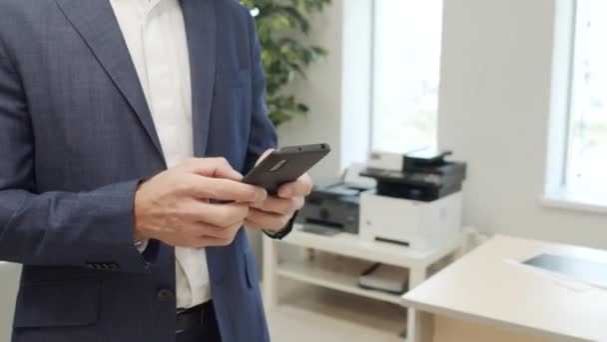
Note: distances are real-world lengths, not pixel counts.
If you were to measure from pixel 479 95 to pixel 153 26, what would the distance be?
242cm

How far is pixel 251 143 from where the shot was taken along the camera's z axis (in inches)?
47.8

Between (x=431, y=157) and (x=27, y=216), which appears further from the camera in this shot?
(x=431, y=157)

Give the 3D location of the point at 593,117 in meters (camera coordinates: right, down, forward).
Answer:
(1.49, -0.27, 3.14)

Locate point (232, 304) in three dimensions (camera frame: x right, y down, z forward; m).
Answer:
(-0.12, 0.23, 1.05)

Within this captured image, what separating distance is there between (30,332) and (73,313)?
71 mm

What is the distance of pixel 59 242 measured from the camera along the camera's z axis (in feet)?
2.76

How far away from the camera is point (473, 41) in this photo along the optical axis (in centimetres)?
312

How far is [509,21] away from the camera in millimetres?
3016

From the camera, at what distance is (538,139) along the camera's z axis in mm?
3023

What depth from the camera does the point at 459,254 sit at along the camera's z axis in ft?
10.6

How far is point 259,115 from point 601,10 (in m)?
2.50

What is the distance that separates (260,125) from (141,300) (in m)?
0.43

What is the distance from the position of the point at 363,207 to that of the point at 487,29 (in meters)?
1.09

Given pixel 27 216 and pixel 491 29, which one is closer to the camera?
pixel 27 216

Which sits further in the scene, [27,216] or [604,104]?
[604,104]

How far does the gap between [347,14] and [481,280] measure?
2068mm

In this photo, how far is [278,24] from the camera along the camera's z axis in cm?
331

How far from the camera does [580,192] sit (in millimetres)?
3088

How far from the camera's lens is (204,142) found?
3.34ft

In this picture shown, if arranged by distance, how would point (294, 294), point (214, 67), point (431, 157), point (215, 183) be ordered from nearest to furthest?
point (215, 183)
point (214, 67)
point (431, 157)
point (294, 294)

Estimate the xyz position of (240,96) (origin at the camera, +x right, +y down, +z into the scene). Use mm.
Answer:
(-115, -134, 1104)

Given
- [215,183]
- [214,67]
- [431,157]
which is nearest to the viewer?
[215,183]
